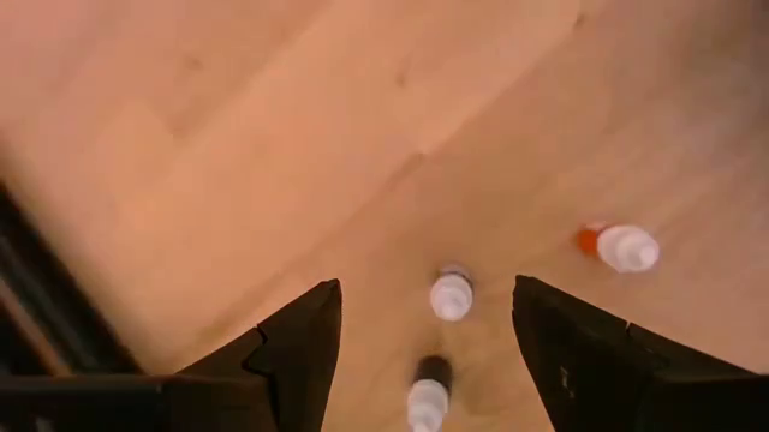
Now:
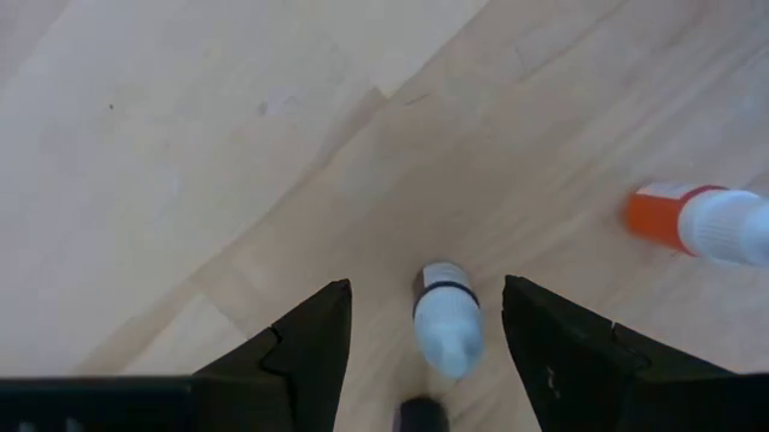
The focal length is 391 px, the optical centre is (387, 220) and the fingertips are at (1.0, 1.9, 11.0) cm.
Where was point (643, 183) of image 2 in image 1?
[590, 219]
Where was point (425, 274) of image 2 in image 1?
[442, 267]
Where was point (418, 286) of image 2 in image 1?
[437, 276]
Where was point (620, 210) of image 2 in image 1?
[575, 236]
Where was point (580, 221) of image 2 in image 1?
[549, 242]
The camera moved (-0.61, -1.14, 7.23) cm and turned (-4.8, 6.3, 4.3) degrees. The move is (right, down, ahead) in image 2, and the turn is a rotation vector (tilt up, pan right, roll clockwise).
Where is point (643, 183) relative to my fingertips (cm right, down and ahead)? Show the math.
In image 1: (590, 219)
Lens distortion: small
With the camera's turn undone = (590, 219) rotated by (4.8, -6.3, -4.3) degrees = (537, 174)
Shift in x = 537 − 643 = -106 px
Pixels from centre = 537 − 387 = 150 px
Depth = (focal length × move right − pixels from centre × move ahead) / shift = (391 × (-0.61) − 150 × 7.23) / (-106) = (-238.51 − 1084.5) / (-106) = -1323.01 / (-106) = 12.5 cm
Right of the camera = (x − centre x) × depth / focal length = (643 − 387) × 12.5 / 391 = 8.2 cm
Down from the camera = (y − centre y) × depth / focal length = (183 − 220) × 12.5 / 391 = -1.2 cm
Offset = (right, down, depth) − fingertips = (8.2, -1.2, 12.5) − (1.0, 1.9, 11.0) = (7.2, -3.1, 1.5) cm
Would the fingertips close on that exact spot? no
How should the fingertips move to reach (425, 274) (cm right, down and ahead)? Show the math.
In image 1: (442, 267)
Lens distortion: small
With the camera's turn undone = (442, 267) rotated by (4.8, -6.3, -4.3) degrees = (401, 231)
Shift in y = 231 − 274 = -43 px
Pixels from centre = 231 − 220 = 11 px
Depth = (focal length × move down − pixels from centre × move ahead) / shift = (391 × (-1.14) − 11 × 7.23) / (-43) = (-445.74 − 79.53) / (-43) = -525.27 / (-43) = 12.2 cm
Right of the camera = (x − centre x) × depth / focal length = (425 − 387) × 12.2 / 391 = 1.2 cm
Down from the camera = (y − centre y) × depth / focal length = (274 − 220) × 12.2 / 391 = 1.7 cm
Offset = (right, down, depth) − fingertips = (1.2, 1.7, 12.2) − (1.0, 1.9, 11.0) = (0.2, -0.2, 1.2) cm
Would the fingertips close on that exact spot? maybe
